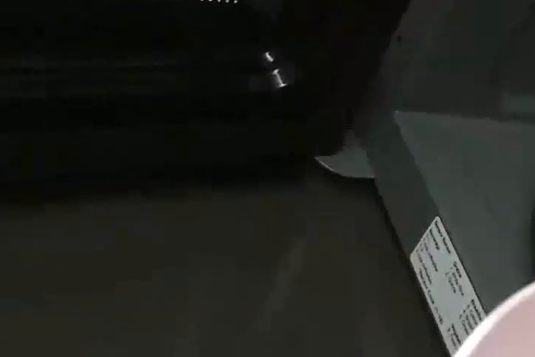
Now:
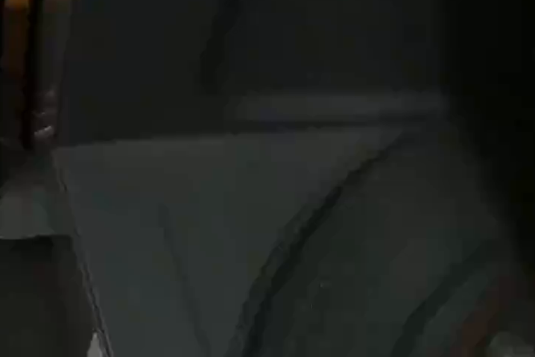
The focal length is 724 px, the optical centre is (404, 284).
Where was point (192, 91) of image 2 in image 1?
[486, 83]
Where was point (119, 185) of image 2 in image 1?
[437, 139]
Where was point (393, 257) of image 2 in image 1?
out of view
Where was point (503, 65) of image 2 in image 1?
out of view
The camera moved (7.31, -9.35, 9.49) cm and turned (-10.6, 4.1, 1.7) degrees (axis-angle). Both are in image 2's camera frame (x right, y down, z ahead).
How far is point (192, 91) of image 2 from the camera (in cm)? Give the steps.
In image 1: (486, 83)
Lens distortion: small
With the camera's turn undone = (486, 83) rotated by (10.6, -4.1, -1.7) degrees = (429, -71)
Disparity in x = 429 - 192 = 237 px
Pixels from centre = 429 - 404 = 25 px
Depth = (focal length · move right - pixels from centre · move ahead) / disparity = (724 · 7.31 - 25 · 9.49) / 237 = (5292.44 - 237.25) / 237 = 5055.19 / 237 = 21.3 cm
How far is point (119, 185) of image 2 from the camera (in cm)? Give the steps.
In image 1: (437, 139)
Lens distortion: small
With the camera's turn undone = (437, 139) rotated by (10.6, -4.1, -1.7) degrees = (379, -8)
Disparity in x = 379 - 119 = 260 px
Pixels from centre = 379 - 404 = -25 px
Depth = (focal length · move right - pixels from centre · move ahead) / disparity = (724 · 7.31 - (-25) · 9.49) / 260 = (5292.44 - (-237.25)) / 260 = 5529.69 / 260 = 21.3 cm
